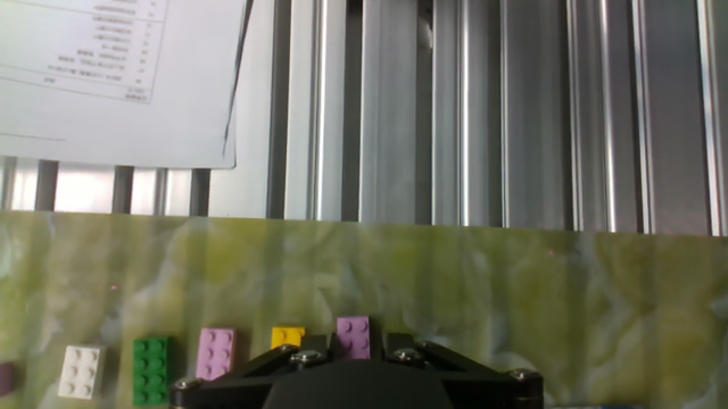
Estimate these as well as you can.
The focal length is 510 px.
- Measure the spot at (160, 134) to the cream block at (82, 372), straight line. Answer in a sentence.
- That's roughly 12.4 centimetres.
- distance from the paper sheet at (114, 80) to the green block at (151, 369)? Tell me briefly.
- About 15.3 centimetres apart.
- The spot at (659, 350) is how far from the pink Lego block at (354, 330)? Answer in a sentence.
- I get 16.1 centimetres.
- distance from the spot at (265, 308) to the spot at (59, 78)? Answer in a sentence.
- It comes to 16.4 centimetres.
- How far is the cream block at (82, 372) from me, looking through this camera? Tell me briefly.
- Maybe 25.0 centimetres.
